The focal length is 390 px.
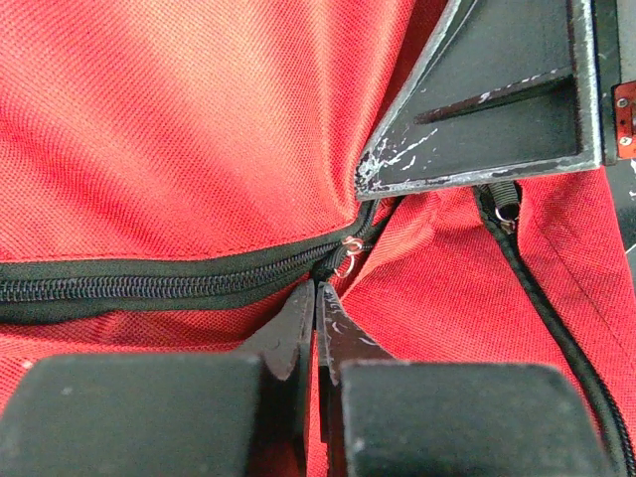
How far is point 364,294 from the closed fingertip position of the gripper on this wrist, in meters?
0.03

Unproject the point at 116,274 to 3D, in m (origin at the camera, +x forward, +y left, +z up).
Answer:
(0.107, 0.056, -0.009)

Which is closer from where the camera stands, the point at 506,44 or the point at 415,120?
the point at 506,44

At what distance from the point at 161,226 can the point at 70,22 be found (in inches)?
2.08

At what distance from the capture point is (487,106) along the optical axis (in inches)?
4.43

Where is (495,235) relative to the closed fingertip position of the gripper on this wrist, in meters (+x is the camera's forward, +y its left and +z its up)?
(0.024, -0.081, 0.022)

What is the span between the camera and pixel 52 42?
0.09 meters

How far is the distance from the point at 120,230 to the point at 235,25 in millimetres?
63

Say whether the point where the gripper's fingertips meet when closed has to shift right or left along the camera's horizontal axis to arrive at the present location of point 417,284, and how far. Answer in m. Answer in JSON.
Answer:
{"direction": "right", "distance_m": 0.044}

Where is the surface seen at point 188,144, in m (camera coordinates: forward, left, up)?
(0.107, 0.036, 0.027)

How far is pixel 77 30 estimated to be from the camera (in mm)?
88

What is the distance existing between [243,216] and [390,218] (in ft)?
0.21

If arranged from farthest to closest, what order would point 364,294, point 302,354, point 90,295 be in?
point 364,294 → point 90,295 → point 302,354

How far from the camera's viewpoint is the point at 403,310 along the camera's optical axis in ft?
0.52

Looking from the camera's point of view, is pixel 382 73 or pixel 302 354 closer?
pixel 302 354

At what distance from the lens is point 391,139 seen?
133 mm

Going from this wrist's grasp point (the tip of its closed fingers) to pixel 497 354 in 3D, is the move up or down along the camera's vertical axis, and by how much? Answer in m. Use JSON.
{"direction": "down", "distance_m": 0.023}

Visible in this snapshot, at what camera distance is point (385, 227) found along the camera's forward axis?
0.16 metres

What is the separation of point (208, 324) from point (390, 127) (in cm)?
8.9

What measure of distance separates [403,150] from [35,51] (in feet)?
0.34

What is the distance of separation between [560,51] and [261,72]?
0.258ft

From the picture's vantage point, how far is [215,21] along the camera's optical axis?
0.322 feet

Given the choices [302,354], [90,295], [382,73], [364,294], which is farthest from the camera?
[364,294]

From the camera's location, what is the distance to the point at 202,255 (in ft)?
0.40

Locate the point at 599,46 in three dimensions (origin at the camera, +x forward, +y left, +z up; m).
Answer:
(0.092, -0.068, 0.047)

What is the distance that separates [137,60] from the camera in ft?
0.31

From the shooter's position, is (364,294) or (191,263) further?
(364,294)
